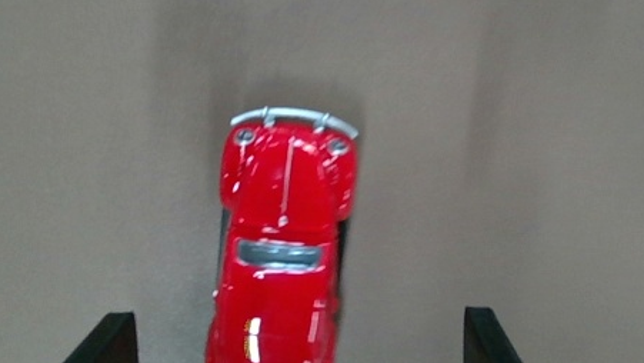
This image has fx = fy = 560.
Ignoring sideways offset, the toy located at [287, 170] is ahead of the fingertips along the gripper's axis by 1.1 centimetres.
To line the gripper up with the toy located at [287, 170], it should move 0.5 centimetres to the left and 4.3 centimetres up.
